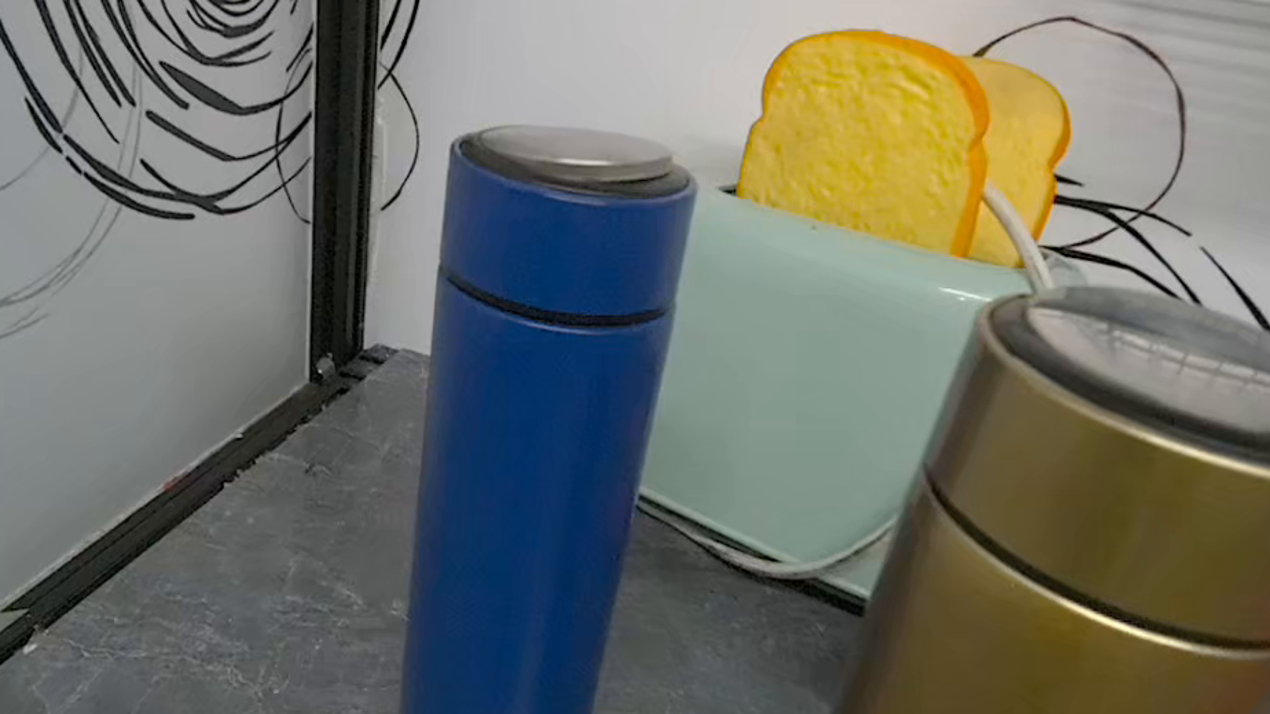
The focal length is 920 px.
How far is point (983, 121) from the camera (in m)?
0.387
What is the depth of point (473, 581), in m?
0.255
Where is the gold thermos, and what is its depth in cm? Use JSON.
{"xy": [1028, 709], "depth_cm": 15.1}
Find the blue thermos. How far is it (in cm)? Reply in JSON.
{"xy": [540, 510], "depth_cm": 24.2}
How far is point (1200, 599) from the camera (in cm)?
13.5
